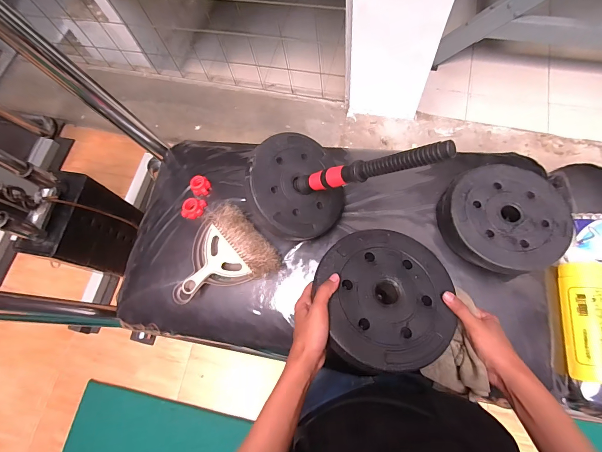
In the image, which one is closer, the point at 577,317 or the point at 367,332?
the point at 367,332

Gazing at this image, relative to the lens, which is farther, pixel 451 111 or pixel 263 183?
pixel 451 111

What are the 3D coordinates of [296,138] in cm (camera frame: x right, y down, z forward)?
(-0.9, -15.7, 57.0)

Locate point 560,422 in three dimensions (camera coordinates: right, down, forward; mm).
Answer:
(276, 209, 336)

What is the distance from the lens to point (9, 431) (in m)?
1.117

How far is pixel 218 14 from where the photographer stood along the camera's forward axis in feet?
5.793

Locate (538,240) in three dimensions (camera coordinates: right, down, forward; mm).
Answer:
(365, 22, 486)

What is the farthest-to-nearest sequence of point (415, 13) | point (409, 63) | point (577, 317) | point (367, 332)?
1. point (409, 63)
2. point (415, 13)
3. point (577, 317)
4. point (367, 332)

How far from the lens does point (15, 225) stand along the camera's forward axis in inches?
25.54

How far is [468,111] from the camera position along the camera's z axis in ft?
5.377

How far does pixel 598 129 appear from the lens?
1.490 meters

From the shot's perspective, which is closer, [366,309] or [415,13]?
[366,309]

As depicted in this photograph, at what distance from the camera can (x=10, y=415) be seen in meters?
1.128

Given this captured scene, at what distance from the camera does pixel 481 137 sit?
127.0 cm

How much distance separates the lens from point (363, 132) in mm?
1326

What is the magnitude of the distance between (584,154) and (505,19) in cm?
68.0

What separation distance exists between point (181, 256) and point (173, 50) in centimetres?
158.8

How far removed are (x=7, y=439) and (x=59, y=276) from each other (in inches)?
23.44

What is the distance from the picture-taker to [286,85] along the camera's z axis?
1.490 metres

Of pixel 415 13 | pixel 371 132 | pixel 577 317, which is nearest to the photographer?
pixel 577 317

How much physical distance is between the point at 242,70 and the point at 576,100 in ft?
5.482

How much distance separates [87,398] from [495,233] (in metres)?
1.438

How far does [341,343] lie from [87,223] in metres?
0.715
